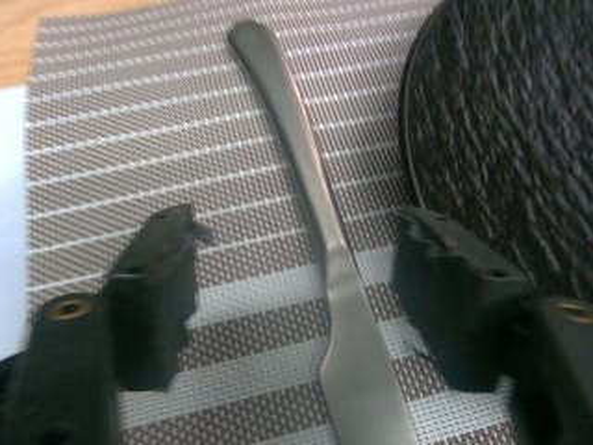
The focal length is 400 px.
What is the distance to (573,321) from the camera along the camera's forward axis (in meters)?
0.07

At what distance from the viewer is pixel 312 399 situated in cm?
11.2

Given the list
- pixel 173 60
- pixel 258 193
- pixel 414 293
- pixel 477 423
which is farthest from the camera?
pixel 173 60

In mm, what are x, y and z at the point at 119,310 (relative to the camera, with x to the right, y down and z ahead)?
(-32, 16, 70)

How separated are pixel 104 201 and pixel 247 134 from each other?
56 mm

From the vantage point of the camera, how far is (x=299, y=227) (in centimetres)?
13.4

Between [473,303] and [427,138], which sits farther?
[427,138]

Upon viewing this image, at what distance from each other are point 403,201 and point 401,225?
49 millimetres

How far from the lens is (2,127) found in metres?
0.14

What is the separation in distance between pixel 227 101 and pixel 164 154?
33mm

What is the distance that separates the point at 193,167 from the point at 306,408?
8.6cm

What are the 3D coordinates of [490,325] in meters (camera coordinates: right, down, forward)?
(0.034, 0.018, 0.073)

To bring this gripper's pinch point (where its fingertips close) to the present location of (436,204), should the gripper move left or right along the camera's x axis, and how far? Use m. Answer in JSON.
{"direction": "right", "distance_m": 0.035}

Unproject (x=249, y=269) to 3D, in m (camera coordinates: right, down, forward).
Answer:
(-0.015, 0.015, 0.126)

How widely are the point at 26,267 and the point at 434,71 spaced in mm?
148

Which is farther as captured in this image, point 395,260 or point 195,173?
point 195,173

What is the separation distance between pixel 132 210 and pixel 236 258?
1.56 inches

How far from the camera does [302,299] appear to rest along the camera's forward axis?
124mm

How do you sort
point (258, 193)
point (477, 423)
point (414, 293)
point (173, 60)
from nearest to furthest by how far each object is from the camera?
point (414, 293), point (477, 423), point (258, 193), point (173, 60)

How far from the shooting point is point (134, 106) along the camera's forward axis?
0.15 m

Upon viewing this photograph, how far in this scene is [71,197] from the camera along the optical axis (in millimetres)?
132

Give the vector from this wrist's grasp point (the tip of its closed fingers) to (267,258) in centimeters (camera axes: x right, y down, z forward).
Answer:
(-0.8, 0.4, 1.5)

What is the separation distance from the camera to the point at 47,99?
148mm

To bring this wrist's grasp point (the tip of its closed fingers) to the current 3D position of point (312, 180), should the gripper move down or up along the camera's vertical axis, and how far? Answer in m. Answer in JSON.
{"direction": "up", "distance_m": 0.022}

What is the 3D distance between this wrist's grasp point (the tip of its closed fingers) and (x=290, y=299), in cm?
1.9

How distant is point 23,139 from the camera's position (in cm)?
14.0

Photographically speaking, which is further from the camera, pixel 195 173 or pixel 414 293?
pixel 195 173
